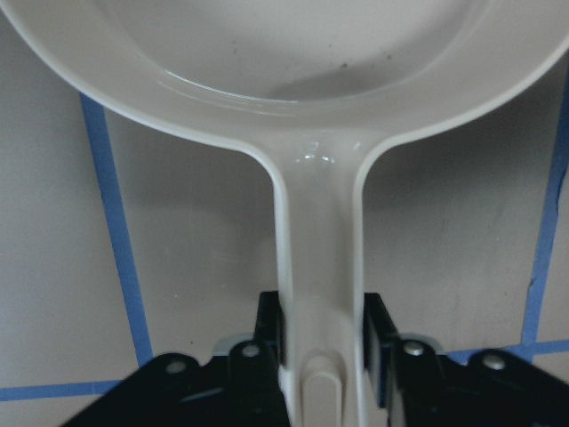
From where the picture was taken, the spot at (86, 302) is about 9.2 in away.
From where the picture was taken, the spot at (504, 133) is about 8.5 in away.
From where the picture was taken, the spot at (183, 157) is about 8.2 in away.
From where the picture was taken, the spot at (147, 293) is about 9.2 in away.
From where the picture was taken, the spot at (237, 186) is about 8.5 in away.
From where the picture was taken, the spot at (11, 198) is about 8.3 in away.
